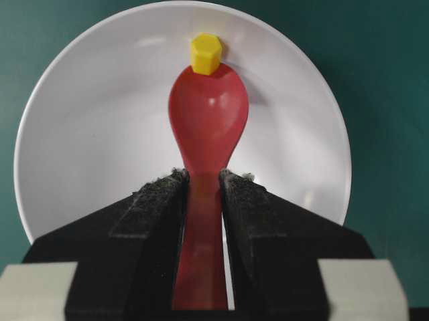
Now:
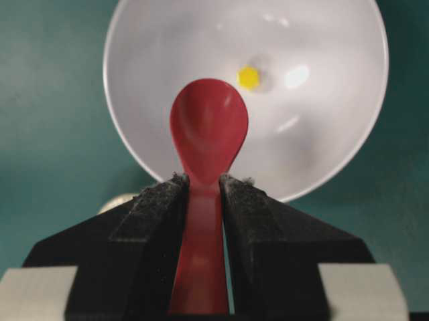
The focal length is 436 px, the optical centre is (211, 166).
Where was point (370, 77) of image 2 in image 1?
hidden
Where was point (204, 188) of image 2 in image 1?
moved
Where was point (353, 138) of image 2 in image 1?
hidden
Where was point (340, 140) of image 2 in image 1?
hidden
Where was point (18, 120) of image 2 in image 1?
out of view
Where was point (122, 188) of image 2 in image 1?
hidden
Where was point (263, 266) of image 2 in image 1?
on the gripper
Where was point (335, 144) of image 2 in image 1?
hidden
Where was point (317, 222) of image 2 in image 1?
on the gripper
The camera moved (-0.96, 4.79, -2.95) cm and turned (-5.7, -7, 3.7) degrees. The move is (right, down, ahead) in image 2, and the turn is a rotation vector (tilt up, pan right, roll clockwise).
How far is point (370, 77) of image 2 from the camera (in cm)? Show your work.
Match in image 1: hidden, so can't triangulate
Depth by eye ≈ 22.9 cm
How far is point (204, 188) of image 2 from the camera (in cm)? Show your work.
Match in image 1: it moved, so can't triangulate
Depth by eye ≈ 14.4 cm
